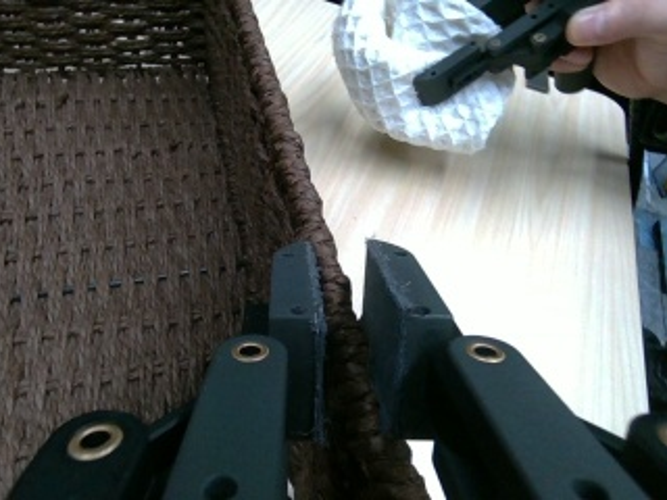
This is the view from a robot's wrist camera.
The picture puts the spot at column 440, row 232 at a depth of 29.8 cm.
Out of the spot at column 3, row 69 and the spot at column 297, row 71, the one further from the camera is the spot at column 297, row 71.
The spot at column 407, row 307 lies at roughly 7.8 cm from the camera.
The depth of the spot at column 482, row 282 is 27.7 cm.
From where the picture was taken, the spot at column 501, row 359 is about 7.0 cm away.
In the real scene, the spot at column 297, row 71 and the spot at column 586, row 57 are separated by 21.5 cm, point to point.
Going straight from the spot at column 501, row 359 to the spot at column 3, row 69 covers 32.5 cm.
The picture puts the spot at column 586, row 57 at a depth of 29.4 cm.
